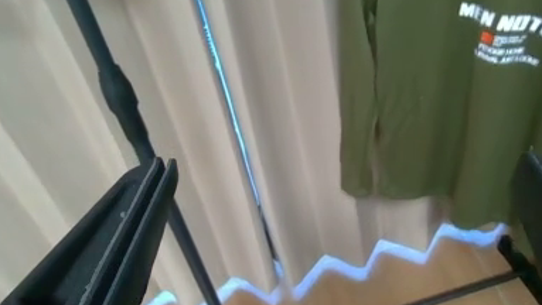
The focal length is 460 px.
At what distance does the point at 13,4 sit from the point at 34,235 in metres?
0.53

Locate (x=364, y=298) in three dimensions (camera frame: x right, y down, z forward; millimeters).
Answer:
(240, 374, 1131)

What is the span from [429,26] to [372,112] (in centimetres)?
16.9

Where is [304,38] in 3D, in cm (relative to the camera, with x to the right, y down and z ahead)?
(5.5, -17.5, 72.5)

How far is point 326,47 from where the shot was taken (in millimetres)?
726

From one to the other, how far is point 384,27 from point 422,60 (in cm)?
6.6

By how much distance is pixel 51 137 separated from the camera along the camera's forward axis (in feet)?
2.84

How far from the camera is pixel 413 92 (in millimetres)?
639

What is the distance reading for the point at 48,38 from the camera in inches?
28.51

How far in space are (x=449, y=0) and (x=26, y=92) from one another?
2.183 feet

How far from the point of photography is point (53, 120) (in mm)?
842

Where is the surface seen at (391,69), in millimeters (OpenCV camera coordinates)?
(167, -114, 632)

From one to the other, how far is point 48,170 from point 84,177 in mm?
63

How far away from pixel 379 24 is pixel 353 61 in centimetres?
7.4

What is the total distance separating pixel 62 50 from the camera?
73.6 cm

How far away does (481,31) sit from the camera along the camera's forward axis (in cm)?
53.0

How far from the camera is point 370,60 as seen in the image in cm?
63.5

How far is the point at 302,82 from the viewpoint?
777mm
